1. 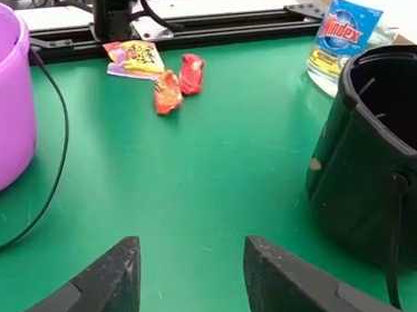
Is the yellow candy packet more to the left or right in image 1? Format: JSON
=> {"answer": "left"}
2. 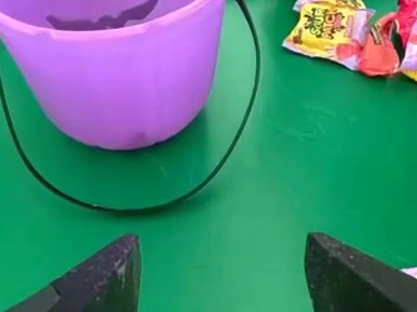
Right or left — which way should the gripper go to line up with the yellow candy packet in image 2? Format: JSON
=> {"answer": "right"}
